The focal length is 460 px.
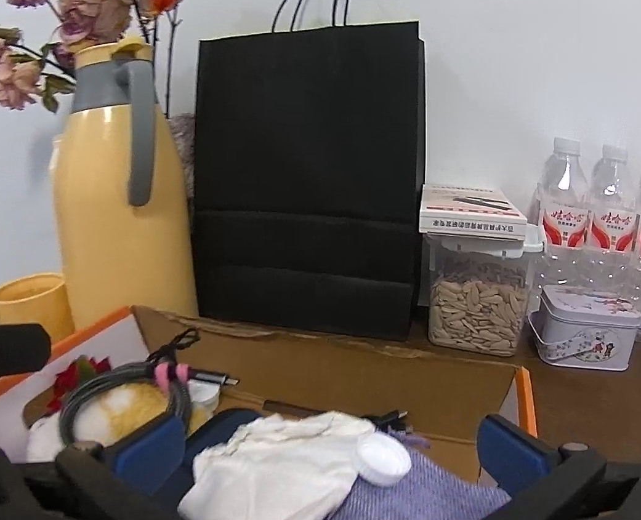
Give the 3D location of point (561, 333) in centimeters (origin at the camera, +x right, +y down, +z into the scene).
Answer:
(23.9, 6.8, 40.6)

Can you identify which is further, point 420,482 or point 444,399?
point 444,399

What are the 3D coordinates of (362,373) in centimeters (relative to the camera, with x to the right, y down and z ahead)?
(3.0, 8.2, 32.2)

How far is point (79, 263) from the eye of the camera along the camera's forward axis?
39.7cm

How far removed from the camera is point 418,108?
1.352 feet

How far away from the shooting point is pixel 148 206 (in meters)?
0.392

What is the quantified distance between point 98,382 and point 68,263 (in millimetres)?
187

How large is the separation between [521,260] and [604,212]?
0.146 m

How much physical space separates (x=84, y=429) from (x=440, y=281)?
0.346 metres

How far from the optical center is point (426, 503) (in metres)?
0.187

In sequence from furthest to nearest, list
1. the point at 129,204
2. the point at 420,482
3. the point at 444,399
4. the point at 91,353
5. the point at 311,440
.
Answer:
the point at 129,204
the point at 91,353
the point at 444,399
the point at 311,440
the point at 420,482

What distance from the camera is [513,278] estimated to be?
0.415 metres

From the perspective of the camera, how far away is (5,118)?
0.723m

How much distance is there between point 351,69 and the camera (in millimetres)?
428

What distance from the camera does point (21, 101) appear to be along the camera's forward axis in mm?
440

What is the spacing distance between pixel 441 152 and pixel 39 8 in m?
0.752

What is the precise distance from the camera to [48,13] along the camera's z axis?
24.99 inches

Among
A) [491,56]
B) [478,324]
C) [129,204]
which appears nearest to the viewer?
[129,204]

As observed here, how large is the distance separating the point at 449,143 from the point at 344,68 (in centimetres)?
17.0

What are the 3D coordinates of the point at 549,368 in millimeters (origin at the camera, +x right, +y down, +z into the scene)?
(230, 105, 411)

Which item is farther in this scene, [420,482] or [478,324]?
[478,324]

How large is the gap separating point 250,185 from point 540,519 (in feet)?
1.542

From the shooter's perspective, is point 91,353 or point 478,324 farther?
point 478,324
